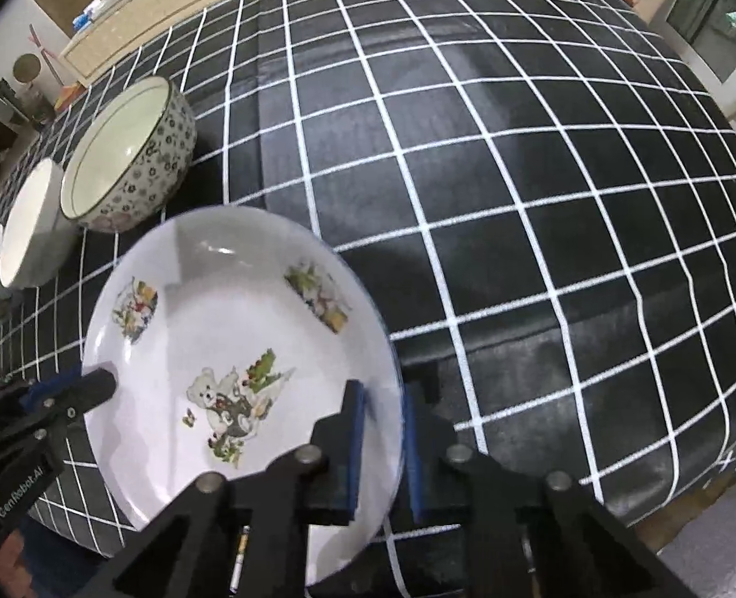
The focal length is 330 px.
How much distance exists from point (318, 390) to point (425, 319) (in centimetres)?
5.9

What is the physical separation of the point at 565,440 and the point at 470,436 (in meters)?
0.05

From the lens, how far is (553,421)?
133 millimetres

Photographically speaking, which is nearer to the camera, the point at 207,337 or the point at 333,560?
the point at 333,560

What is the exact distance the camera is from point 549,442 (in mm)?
131

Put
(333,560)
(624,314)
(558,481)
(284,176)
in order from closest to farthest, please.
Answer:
1. (558,481)
2. (333,560)
3. (624,314)
4. (284,176)

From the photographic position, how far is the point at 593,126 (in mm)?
157

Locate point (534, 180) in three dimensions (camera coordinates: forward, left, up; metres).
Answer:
(0.156, -0.091, 0.066)

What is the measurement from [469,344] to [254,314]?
0.336 ft

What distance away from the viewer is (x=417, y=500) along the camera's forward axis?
0.06 meters

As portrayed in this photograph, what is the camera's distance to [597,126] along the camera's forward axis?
0.16 m

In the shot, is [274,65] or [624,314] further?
[274,65]

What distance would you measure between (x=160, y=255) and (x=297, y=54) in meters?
0.19

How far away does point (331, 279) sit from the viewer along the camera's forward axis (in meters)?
0.13

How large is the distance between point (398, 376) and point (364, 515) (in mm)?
59

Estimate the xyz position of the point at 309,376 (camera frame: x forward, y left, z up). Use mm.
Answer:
(141, 26, -34)

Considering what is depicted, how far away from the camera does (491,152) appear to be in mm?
163

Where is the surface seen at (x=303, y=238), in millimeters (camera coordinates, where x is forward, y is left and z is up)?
(129, 26, 24)

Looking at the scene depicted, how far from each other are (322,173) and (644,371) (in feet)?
0.69

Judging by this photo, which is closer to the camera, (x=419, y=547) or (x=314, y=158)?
(x=419, y=547)

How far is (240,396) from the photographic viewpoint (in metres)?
0.15

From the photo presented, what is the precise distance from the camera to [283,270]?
0.465 ft

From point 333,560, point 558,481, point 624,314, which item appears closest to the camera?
point 558,481
